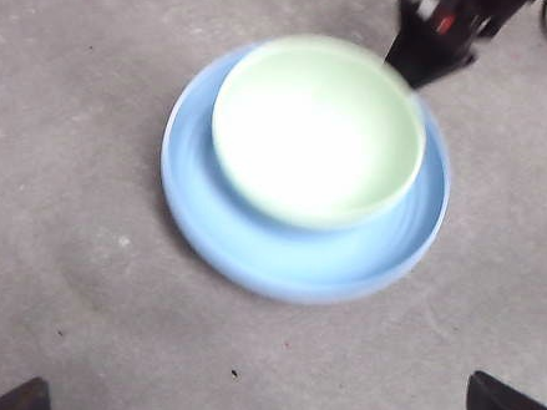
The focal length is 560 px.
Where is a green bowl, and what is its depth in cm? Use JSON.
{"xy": [319, 135], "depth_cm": 42.1}
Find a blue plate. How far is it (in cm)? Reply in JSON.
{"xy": [289, 263], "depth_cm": 39.9}
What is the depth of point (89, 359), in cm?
38.7
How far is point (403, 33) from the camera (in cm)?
45.4
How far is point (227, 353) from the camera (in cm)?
39.7
